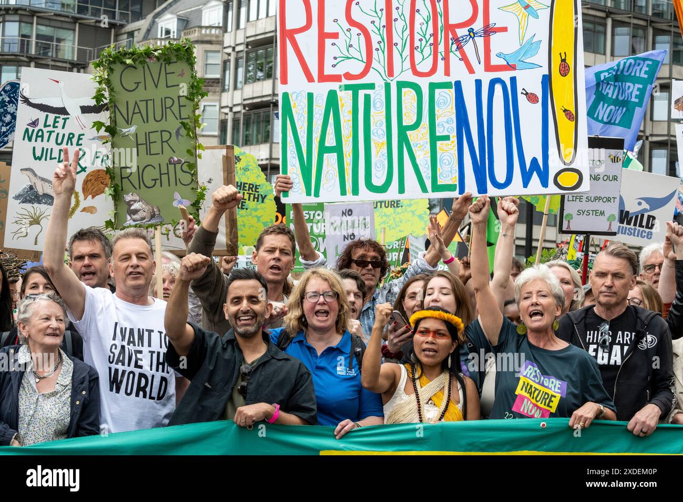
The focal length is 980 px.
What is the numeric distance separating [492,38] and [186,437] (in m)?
3.15

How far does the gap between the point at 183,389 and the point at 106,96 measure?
8.11 ft

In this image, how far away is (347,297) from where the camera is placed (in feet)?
19.1

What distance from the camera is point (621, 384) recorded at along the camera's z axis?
561 cm

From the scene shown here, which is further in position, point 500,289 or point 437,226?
point 437,226

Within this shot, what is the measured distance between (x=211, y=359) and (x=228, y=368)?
3.8 inches

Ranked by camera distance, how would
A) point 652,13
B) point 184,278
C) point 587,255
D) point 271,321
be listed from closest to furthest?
point 184,278
point 271,321
point 587,255
point 652,13

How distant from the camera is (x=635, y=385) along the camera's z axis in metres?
5.57

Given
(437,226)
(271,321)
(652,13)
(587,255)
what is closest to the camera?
(271,321)

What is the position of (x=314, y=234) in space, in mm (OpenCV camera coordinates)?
(-293, -177, 10797)

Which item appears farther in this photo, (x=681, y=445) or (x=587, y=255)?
(x=587, y=255)

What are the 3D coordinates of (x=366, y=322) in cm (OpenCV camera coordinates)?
(17, 49, 668)

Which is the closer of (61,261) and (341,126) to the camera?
(61,261)

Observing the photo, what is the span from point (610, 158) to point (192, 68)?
4168 mm

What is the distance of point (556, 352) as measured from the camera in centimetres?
524

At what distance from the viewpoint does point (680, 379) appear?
234 inches

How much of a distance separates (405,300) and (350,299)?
498 mm

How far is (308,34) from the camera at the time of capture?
251 inches

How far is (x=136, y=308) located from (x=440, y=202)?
35.4 metres

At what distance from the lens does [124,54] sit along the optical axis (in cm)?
666

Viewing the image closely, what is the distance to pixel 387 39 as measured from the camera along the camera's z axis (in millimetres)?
6375

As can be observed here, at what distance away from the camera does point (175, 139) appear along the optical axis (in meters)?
6.53

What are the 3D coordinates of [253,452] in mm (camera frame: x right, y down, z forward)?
(-443, 1017, 4914)
